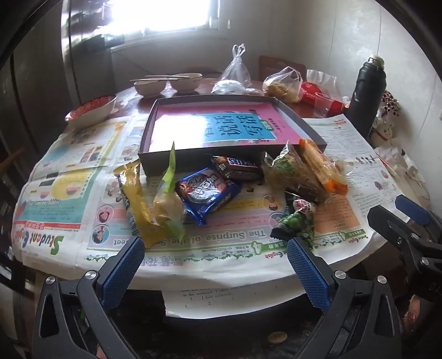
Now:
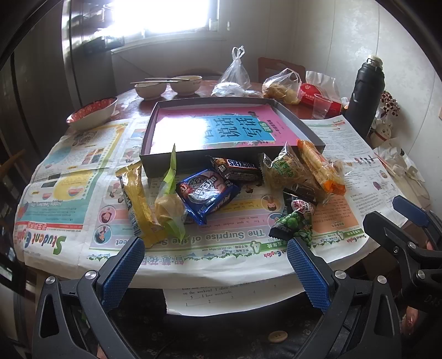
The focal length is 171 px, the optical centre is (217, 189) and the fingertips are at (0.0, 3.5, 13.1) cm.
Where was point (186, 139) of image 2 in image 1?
[186, 137]
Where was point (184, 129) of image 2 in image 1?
[184, 127]
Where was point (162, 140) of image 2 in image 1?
[161, 138]
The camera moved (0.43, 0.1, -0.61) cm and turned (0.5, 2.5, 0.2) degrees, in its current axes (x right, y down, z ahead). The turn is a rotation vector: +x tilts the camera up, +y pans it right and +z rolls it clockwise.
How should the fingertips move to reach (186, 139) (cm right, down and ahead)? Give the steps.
Match in image 1: (186, 137)
Lens distortion: small
With the camera's turn undone = (186, 137) rotated by (-0.5, -2.5, -0.2) degrees = (178, 138)
Disparity in x = 178 − 186 = -8 px, too small to triangulate
Depth ≈ 28.7 cm
Right of the camera ≈ -5.4 cm
Down from the camera ≈ -8.6 cm
From the fingertips = (right, down, depth) − fingertips = (-5.4, -8.6, 28.7) − (0.0, 3.5, 13.1) = (-5.4, -12.1, 15.6) cm
Is that point where the fingertips would close? no
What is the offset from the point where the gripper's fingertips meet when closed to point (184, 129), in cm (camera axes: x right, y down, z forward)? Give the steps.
Match in image 1: (184, 127)
Lens distortion: small
With the camera's turn undone = (184, 127) rotated by (-0.5, -2.5, -0.2) degrees = (176, 128)
Disparity in x = 176 − 184 = -8 px, too small to triangulate
Depth ≈ 31.2 cm
Right of the camera ≈ -6.4 cm
Down from the camera ≈ -11.5 cm
From the fingertips = (right, down, depth) − fingertips = (-6.4, -11.5, 31.2) − (0.0, 3.5, 13.1) = (-6.4, -15.0, 18.1) cm
Is that point where the fingertips would close? no
